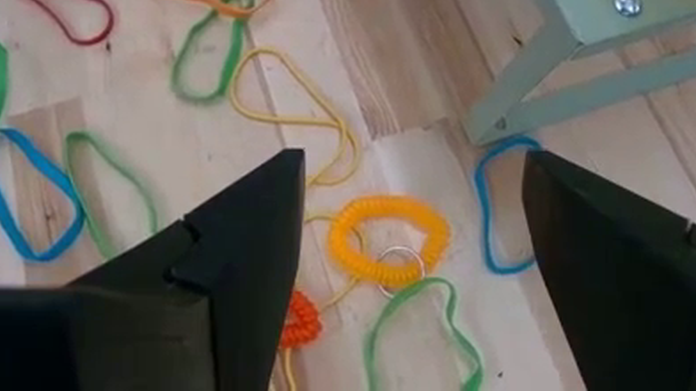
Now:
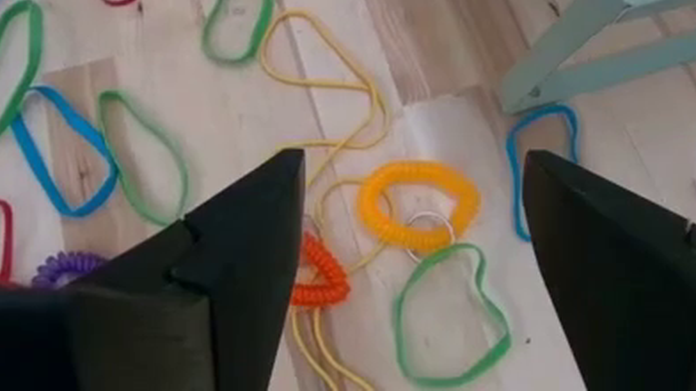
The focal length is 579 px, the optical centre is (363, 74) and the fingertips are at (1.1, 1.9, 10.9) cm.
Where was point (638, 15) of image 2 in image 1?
[591, 51]
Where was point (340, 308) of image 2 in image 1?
[311, 347]
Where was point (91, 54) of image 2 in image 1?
[58, 94]
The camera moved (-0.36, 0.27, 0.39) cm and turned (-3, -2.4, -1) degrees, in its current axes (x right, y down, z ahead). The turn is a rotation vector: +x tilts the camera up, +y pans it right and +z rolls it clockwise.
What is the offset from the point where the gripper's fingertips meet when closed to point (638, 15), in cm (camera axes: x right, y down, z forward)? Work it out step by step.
Same point in image 1: (591, 51)
Lens distortion: small
Without the rotation = (591, 51) rotated by (3, 2.4, 1) degrees = (621, 24)
Shift in x = 621 - 638 = -17 px
Pixels from centre = 621 - 363 = 258 px
Depth = (focal length * move right - pixels from centre * move ahead) / shift = (579 * (-0.36) - 258 * 0.39) / (-17) = (-208.44 - 100.62) / (-17) = -309.06 / (-17) = 18.2 cm
Right of the camera = (x - centre x) * depth / focal length = (638 - 363) * 18.2 / 579 = 8.6 cm
Down from the camera = (y - centre y) * depth / focal length = (15 - 74) * 18.2 / 579 = -1.9 cm
Offset = (right, down, depth) - fingertips = (8.6, -1.9, 18.2) - (1.1, 1.9, 10.9) = (7.5, -3.8, 7.3) cm
Is that point where the fingertips would close? no
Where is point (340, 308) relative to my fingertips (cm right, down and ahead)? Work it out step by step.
Same point in image 1: (311, 347)
Lens distortion: small
Without the rotation = (311, 347) rotated by (3, 2.4, 1) degrees = (332, 309)
Shift in x = 332 - 340 = -8 px, too small to triangulate
Depth by eye ~ 26.6 cm
Right of the camera = (x - centre x) * depth / focal length = (340 - 363) * 26.6 / 579 = -1.1 cm
Down from the camera = (y - centre y) * depth / focal length = (308 - 74) * 26.6 / 579 = 10.8 cm
Offset = (right, down, depth) - fingertips = (-1.1, 10.8, 26.6) - (1.1, 1.9, 10.9) = (-2.2, 8.9, 15.7) cm
Is that point where the fingertips would close? no
